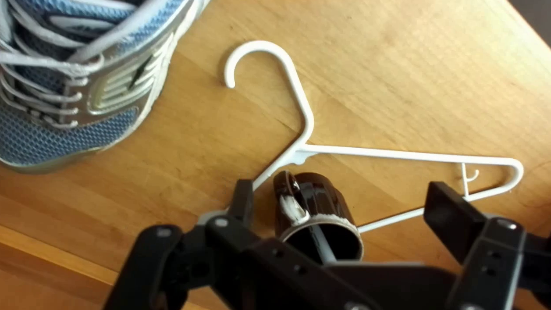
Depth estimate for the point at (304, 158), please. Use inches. around 12.6 inches
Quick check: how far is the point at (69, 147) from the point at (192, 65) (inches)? around 4.6 inches
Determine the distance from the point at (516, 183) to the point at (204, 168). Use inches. around 12.7 inches
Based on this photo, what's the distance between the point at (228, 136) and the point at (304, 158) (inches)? around 3.0 inches
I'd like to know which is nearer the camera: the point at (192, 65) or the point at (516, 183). the point at (192, 65)
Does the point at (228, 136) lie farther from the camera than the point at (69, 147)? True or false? true
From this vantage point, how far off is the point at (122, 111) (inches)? around 9.4 inches
